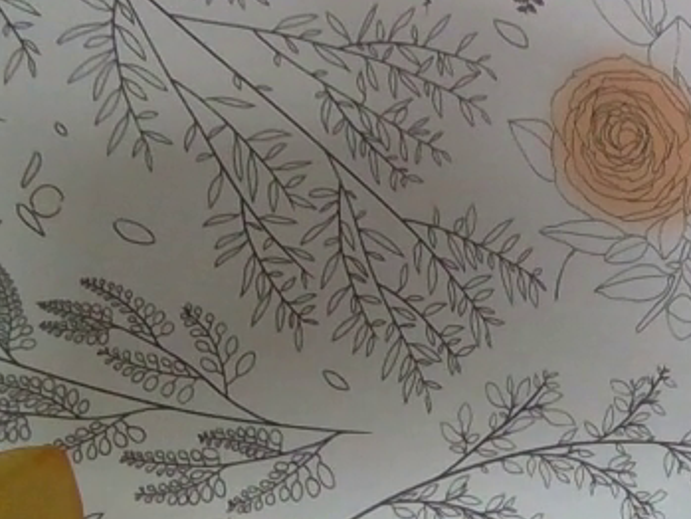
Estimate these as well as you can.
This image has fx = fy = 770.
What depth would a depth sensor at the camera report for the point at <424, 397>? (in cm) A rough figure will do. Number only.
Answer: 16
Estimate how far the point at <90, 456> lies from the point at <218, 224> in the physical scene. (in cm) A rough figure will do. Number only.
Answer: 5
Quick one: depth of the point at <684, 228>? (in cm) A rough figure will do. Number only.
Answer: 17
